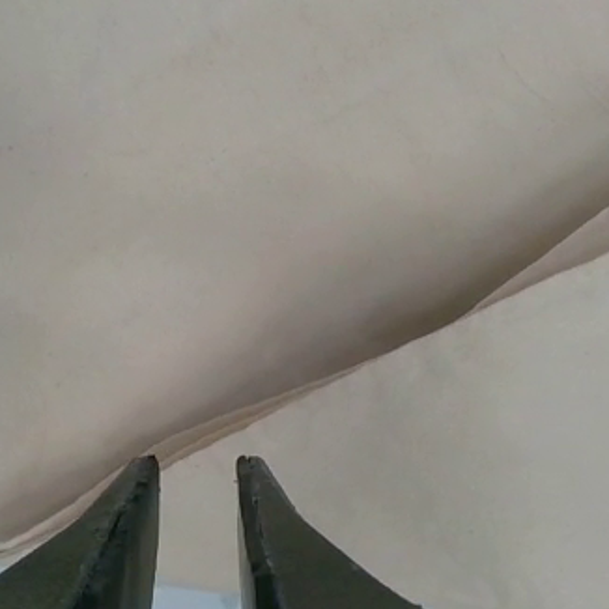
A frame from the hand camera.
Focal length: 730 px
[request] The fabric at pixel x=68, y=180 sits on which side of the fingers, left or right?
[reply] left
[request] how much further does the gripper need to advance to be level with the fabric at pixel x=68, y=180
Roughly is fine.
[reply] 0.13 metres
